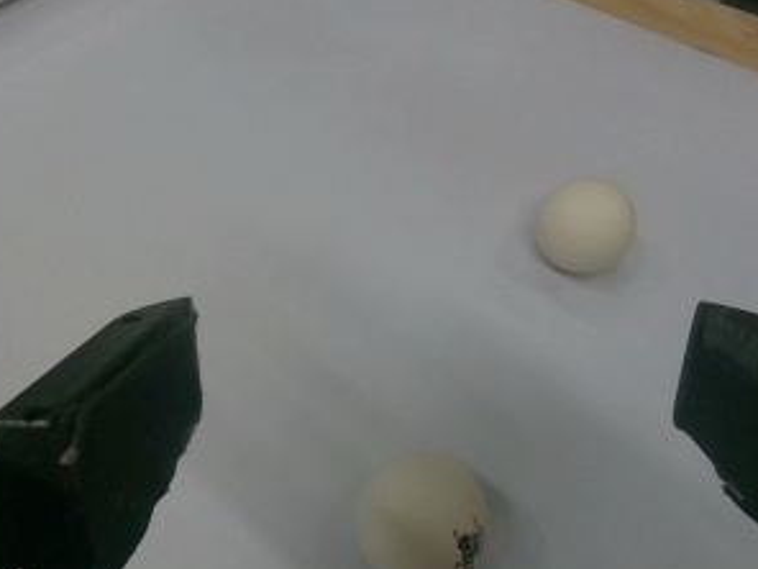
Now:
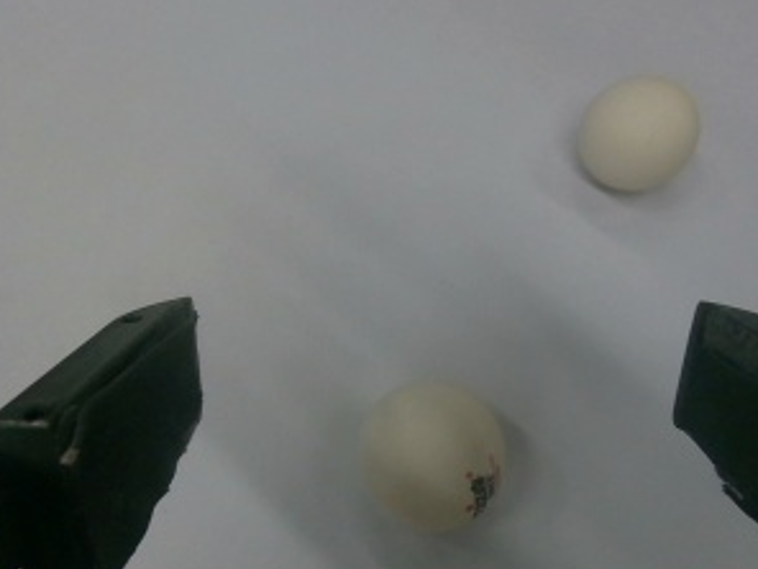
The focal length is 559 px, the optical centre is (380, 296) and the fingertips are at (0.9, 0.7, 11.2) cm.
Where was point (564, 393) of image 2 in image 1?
[541, 457]
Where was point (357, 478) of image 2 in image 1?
[353, 544]
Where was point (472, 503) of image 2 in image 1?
[460, 560]
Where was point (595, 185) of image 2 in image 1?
[554, 270]
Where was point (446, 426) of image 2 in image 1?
[432, 489]
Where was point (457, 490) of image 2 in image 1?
[445, 545]
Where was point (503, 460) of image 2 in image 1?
[486, 521]
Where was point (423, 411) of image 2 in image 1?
[411, 476]
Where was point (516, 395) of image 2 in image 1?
[497, 461]
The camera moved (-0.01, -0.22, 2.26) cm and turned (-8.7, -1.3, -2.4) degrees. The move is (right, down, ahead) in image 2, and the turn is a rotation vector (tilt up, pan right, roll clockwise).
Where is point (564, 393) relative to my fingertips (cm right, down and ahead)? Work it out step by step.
In image 1: (541, 457)
Lens distortion: small
Without the rotation = (541, 457) rotated by (8.7, 1.3, 2.4) degrees = (544, 376)
Parallax in x = 544 − 564 = -20 px
Pixels from centre = 544 − 380 = 164 px
Depth = (focal length × move right − pixels from centre × move ahead) / parallax = (559 × (-0.01) − 164 × 2.26) / (-20) = (-5.59 − 370.64) / (-20) = -376.23 / (-20) = 18.8 cm
Right of the camera = (x − centre x) × depth / focal length = (564 − 380) × 18.8 / 559 = 6.2 cm
Down from the camera = (y − centre y) × depth / focal length = (393 − 296) × 18.8 / 559 = 3.3 cm
From the fingertips = (right, down, depth) − fingertips = (6.2, 3.3, 18.8) − (0.9, 0.7, 11.2) = (5.3, 2.6, 7.6) cm
Between the fingers? no
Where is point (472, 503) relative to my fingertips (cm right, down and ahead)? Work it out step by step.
In image 1: (460, 560)
Lens distortion: small
Without the rotation = (460, 560) rotated by (8.7, 1.3, 2.4) degrees = (459, 466)
Parallax in y = 466 − 503 = -37 px
Pixels from centre = 466 − 296 = 170 px
Depth = (focal length × move down − pixels from centre × move ahead) / parallax = (559 × (-0.22) − 170 × 2.26) / (-37) = (-122.98 − 384.2) / (-37) = -507.18 / (-37) = 13.7 cm
Right of the camera = (x − centre x) × depth / focal length = (472 − 380) × 13.7 / 559 = 2.3 cm
Down from the camera = (y − centre y) × depth / focal length = (503 − 296) × 13.7 / 559 = 5.1 cm
From the fingertips = (right, down, depth) − fingertips = (2.3, 5.1, 13.7) − (0.9, 0.7, 11.2) = (1.4, 4.4, 2.5) cm
Between the fingers? no
